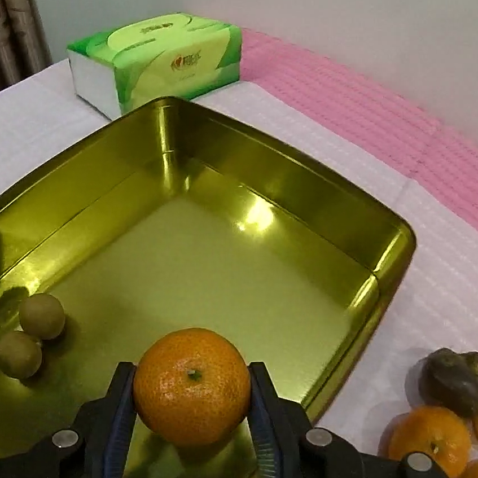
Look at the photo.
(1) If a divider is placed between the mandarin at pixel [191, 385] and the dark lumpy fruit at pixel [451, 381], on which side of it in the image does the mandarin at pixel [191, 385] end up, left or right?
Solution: left
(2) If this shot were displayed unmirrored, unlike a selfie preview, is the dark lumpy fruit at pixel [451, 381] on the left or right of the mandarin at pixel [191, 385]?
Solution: right
